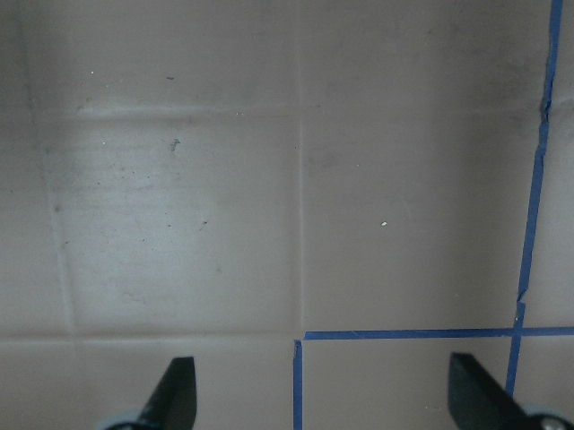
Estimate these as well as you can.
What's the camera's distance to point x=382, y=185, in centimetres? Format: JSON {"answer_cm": 41.1}
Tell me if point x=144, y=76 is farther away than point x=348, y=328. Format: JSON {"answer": false}
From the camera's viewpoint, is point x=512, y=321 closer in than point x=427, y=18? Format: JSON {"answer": false}
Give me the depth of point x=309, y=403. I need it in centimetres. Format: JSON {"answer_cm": 47.3}
